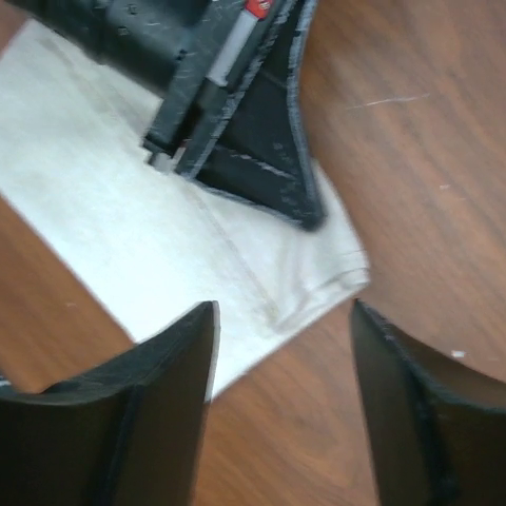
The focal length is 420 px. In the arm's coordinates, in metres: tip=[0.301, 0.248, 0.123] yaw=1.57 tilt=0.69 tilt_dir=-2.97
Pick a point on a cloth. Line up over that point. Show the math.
Cloth: at (52, 123)
Where the gripper would land: (310, 253)
Gap right in the picture ≈ -0.165 m
Gap up in the picture ≈ 0.081 m
Picture right, in the arm's axes = (cos(yaw), sin(yaw)) = (cos(1.57), sin(1.57)) = (0.001, 1.000)
Picture up, in the arm's axes = (-sin(yaw), cos(yaw)) = (-1.000, 0.001)
Move = gap right * picture right + gap up * picture up = -0.165 * (0.001, 1.000) + 0.081 * (-1.000, 0.001) = (-0.081, -0.165) m
Goal = tip + move = (0.301, 0.248) + (-0.081, -0.165) = (0.220, 0.083) m
Distance to move = sqrt((-0.081)^2 + (-0.165)^2) = 0.184 m
Lined up already (within 0.02 m)? 0.184 >= 0.02, so no
